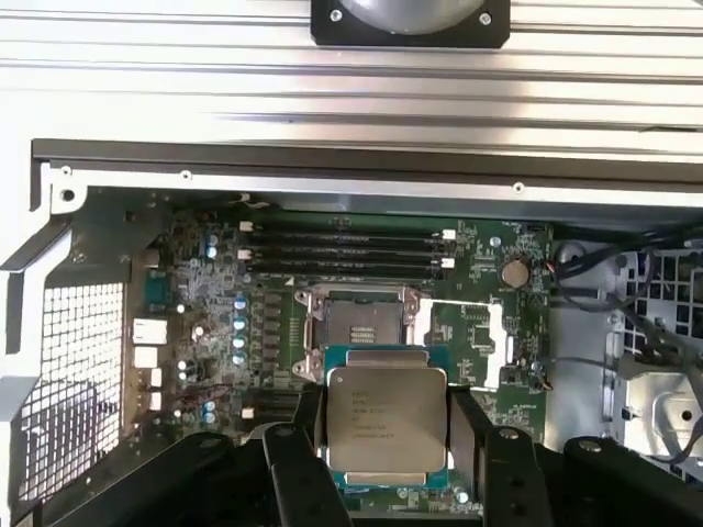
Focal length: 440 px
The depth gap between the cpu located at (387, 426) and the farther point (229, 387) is 0.174 m.
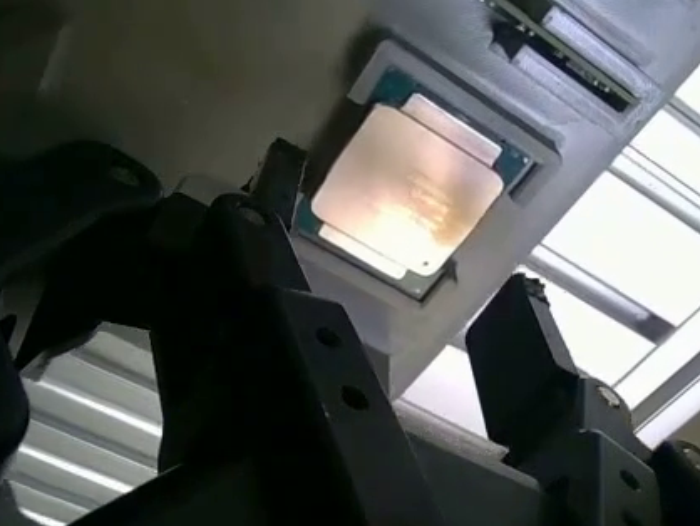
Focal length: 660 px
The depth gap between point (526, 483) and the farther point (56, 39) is 0.084 m.
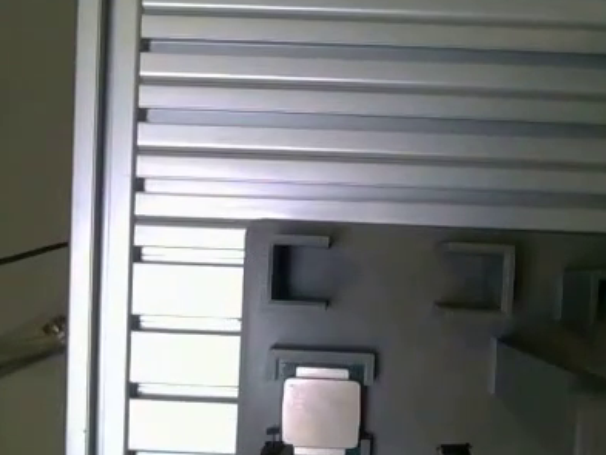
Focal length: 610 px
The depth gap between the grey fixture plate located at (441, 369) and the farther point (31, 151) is 0.886 m.
